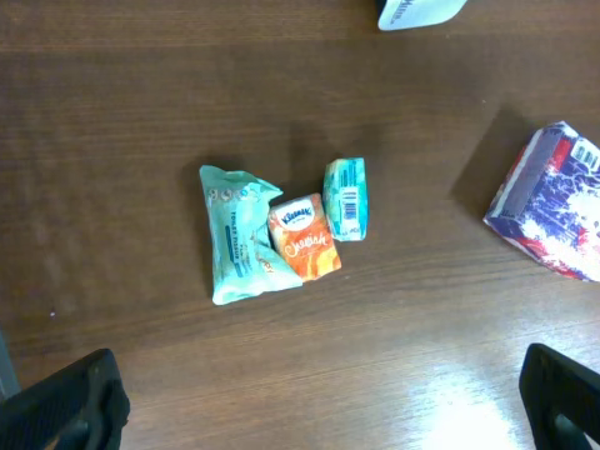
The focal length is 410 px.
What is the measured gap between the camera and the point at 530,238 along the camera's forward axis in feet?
1.241

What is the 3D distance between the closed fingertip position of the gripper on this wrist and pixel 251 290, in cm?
28.3

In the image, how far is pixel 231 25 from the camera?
0.393 metres

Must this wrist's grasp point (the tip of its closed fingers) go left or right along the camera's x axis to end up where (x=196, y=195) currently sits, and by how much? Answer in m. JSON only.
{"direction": "left", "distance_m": 0.102}

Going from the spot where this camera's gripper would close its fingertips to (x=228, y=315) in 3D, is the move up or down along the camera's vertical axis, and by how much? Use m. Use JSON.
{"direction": "down", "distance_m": 0.054}

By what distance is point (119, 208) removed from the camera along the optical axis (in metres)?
0.381

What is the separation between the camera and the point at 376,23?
1.357 ft

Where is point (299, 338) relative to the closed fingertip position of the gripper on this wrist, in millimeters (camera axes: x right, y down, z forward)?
(-5, 80, 314)

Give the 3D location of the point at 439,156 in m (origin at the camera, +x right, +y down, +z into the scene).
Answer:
(0.150, -0.073, 0.427)

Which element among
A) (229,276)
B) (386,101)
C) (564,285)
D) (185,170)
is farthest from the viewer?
(564,285)

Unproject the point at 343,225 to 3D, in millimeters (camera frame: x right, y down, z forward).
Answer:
(39, 0, 367)

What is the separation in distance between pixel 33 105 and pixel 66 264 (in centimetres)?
14.3

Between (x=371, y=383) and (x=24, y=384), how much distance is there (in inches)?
12.82

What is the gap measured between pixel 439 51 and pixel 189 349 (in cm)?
39.7

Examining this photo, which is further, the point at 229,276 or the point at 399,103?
the point at 399,103

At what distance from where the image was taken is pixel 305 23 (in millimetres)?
403

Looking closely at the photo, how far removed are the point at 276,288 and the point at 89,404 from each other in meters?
0.293

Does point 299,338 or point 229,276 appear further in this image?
point 299,338

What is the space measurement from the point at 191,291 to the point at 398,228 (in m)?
0.216

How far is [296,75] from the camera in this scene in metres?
0.403

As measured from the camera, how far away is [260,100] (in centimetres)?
39.8

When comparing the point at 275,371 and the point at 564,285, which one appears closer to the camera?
the point at 275,371

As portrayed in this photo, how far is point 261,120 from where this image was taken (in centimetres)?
39.9

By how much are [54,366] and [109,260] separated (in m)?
0.106

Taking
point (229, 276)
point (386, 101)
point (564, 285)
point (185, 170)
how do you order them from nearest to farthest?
point (229, 276)
point (185, 170)
point (386, 101)
point (564, 285)

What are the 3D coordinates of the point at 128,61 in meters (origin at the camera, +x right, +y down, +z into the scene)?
(-0.157, -0.150, 0.379)

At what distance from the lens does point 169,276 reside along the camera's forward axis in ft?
1.277
